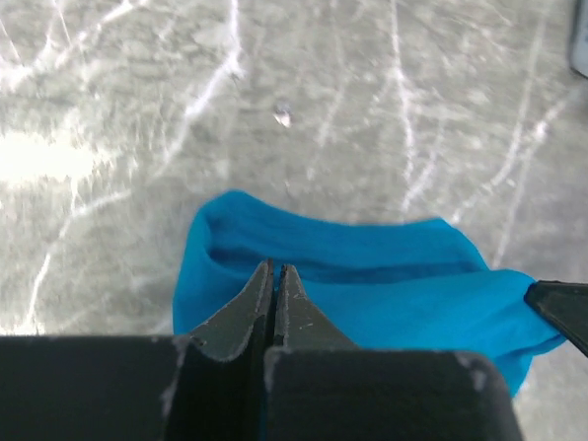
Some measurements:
**Please report the distance between the lens and the spot at <281, 230>.**
Close to 224mm.

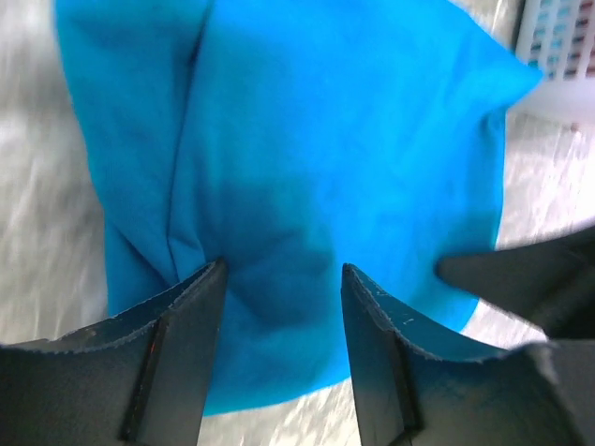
**Please report the distance between the lens and the spot at <485, 206>.**
Close to 235mm.

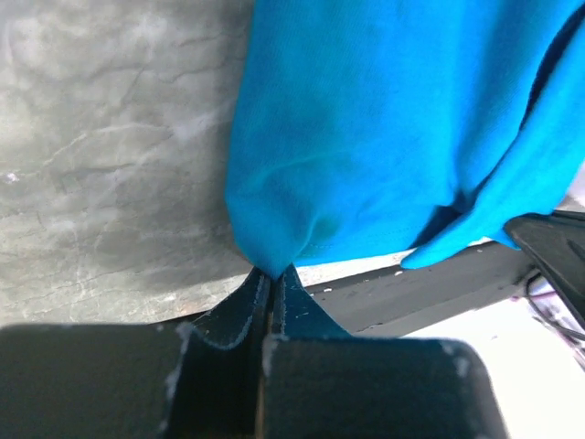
**Please report the distance between the lens and the spot at <521, 158>.**
Close to 135mm.

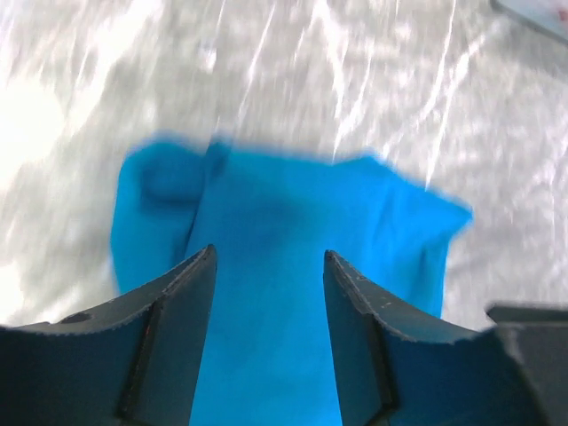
**Please report the distance between the lens and the spot at <310, 136>.**
Close to 241mm.

